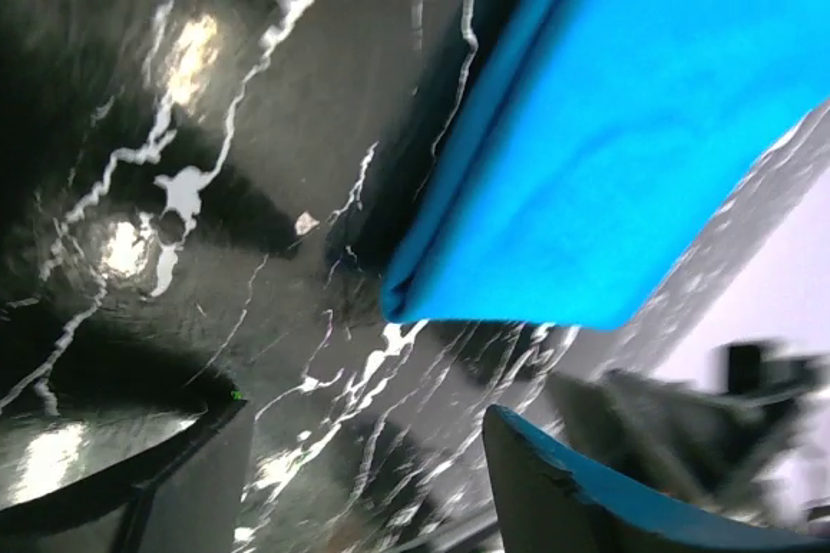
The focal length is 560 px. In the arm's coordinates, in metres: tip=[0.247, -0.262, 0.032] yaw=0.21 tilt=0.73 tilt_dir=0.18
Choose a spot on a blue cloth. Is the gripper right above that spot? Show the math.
Blue cloth: pixel (615, 118)
Going straight down, the gripper lands at: (310, 366)
Error right in the image ≈ 0.099 m
Error up in the image ≈ 0.048 m
Image right, in the arm's axes = (cos(yaw), sin(yaw)) = (cos(0.21), sin(0.21)) = (0.978, 0.208)
Image up, in the arm's axes = (-sin(yaw), cos(yaw)) = (-0.208, 0.978)
Move = error right × image right + error up × image up = 0.099 × (0.978, 0.208) + 0.048 × (-0.208, 0.978) = (0.087, 0.068) m
Goal = tip + move = (0.247, -0.262) + (0.087, 0.068) = (0.334, -0.194) m
Distance to move = √(0.087² + 0.068²) = 0.110 m
Lined up (within 0.02 m)? 0.110 ≥ 0.02, so no
